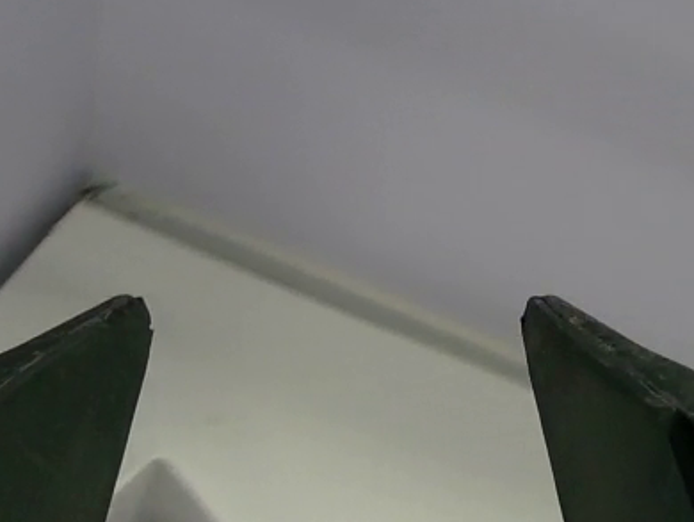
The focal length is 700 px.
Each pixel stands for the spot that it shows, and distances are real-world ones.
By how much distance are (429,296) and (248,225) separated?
0.567 ft

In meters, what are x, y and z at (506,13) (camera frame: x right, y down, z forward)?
(0.101, -0.157, 0.433)

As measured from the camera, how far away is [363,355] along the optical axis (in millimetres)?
570

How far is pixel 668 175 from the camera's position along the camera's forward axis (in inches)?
18.81

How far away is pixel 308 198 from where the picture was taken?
0.582m

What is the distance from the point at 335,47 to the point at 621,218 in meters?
0.244

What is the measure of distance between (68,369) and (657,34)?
0.414 metres

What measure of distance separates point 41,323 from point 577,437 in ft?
1.523

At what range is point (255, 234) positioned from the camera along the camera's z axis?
0.624 m

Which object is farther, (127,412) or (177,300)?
(177,300)

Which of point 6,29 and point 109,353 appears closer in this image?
point 109,353

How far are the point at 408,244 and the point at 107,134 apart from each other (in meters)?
0.273

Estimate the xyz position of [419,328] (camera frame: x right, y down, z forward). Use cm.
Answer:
(6.4, 5.9, 61.6)

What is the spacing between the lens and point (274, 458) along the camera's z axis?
48.8 centimetres

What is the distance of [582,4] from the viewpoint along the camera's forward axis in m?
0.416

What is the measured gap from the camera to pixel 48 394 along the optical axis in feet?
0.347

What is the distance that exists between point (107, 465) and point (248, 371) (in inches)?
15.81

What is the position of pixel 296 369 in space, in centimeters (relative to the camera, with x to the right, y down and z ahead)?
(-3.9, 8.3, 54.1)

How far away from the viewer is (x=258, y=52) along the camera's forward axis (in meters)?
0.501

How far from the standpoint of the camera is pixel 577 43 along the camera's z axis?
43.4cm

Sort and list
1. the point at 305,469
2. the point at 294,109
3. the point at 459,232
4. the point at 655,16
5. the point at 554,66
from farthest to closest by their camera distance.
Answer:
the point at 459,232 > the point at 294,109 > the point at 305,469 > the point at 554,66 > the point at 655,16

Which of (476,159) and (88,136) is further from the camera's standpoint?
(88,136)

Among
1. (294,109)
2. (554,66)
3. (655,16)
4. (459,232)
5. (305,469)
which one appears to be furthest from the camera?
(459,232)
